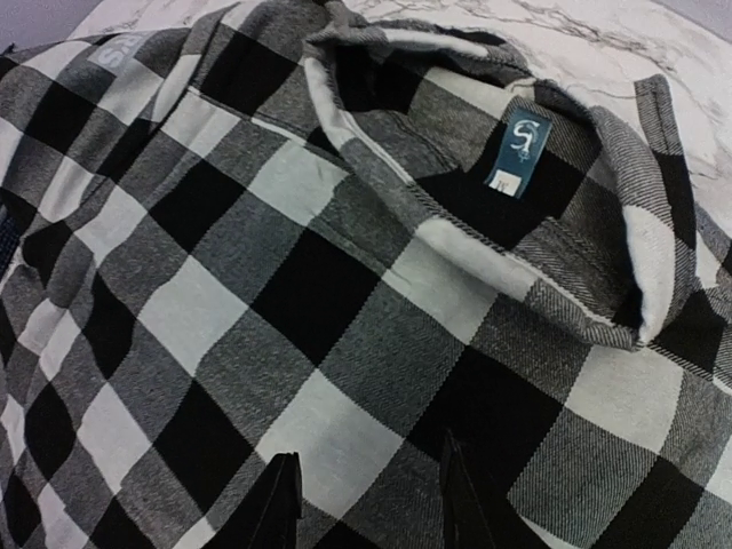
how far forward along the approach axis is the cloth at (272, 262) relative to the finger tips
80 mm more.

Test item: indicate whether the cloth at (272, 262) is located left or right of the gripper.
From what I can see, left.

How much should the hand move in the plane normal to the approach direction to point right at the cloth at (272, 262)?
You'd move 34 mm left and 23 mm up.

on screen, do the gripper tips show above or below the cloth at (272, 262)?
The gripper tips appear below the cloth at (272, 262) in the shot.

